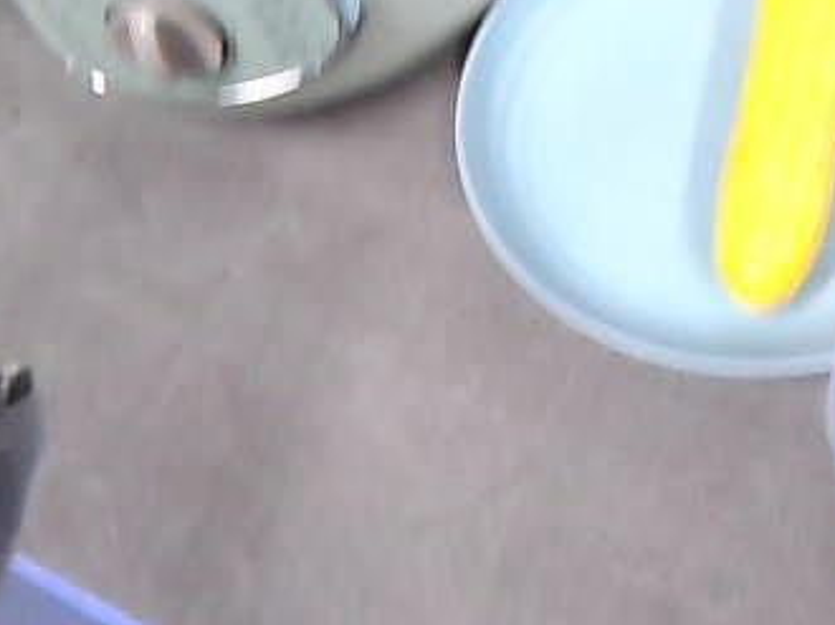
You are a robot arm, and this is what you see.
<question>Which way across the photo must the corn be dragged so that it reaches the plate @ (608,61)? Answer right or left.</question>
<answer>left</answer>
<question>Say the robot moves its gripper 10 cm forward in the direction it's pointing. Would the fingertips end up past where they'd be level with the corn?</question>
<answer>no</answer>
